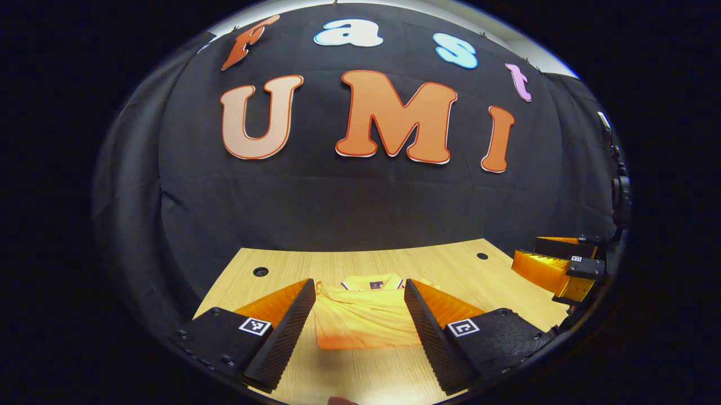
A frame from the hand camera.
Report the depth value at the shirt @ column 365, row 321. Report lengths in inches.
around 14.2in

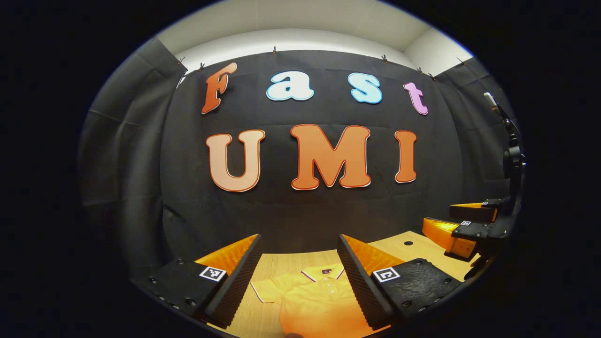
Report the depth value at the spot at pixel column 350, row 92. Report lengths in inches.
around 23.0in

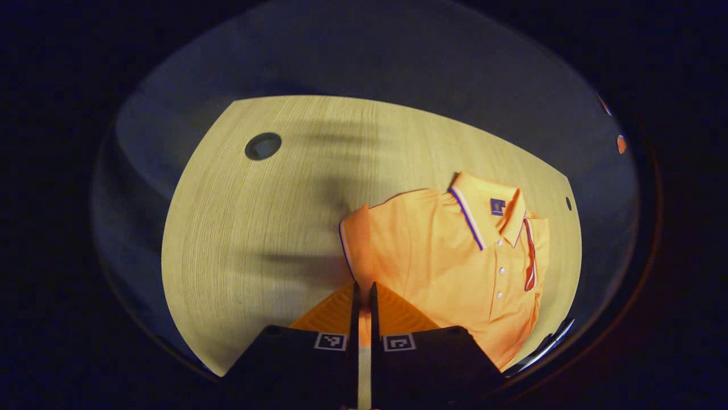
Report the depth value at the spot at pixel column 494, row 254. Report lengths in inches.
around 8.0in

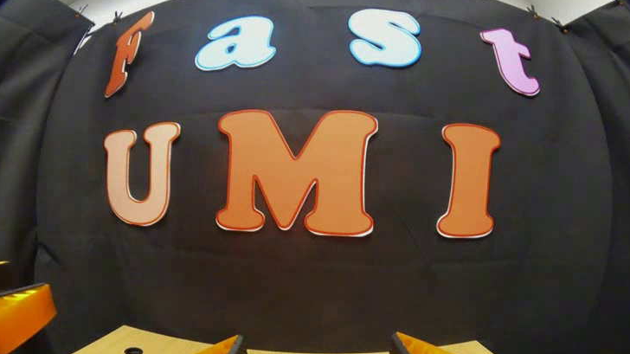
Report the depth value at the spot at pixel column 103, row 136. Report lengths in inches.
around 23.5in

